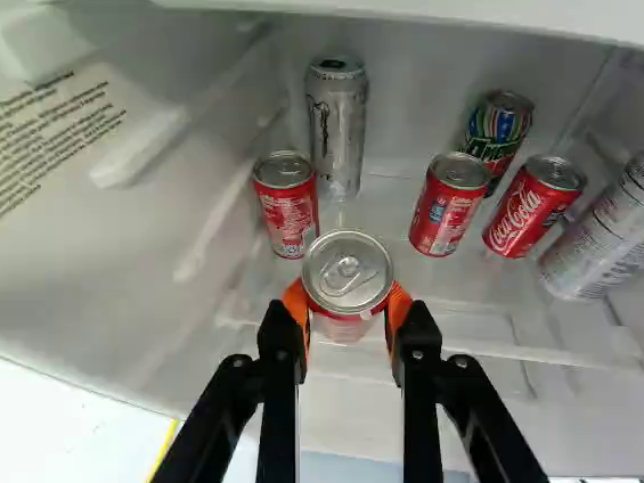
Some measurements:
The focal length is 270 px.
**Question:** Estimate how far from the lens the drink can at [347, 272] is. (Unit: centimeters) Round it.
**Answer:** 14

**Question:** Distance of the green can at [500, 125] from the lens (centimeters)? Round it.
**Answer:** 28

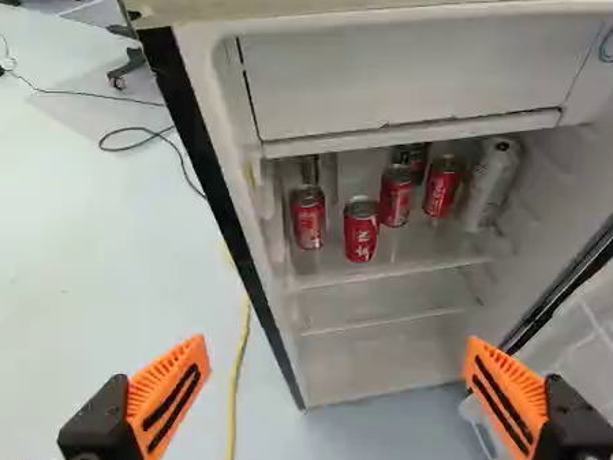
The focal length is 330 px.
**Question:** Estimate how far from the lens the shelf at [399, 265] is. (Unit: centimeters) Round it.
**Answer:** 55

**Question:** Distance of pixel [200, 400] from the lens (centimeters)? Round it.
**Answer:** 77

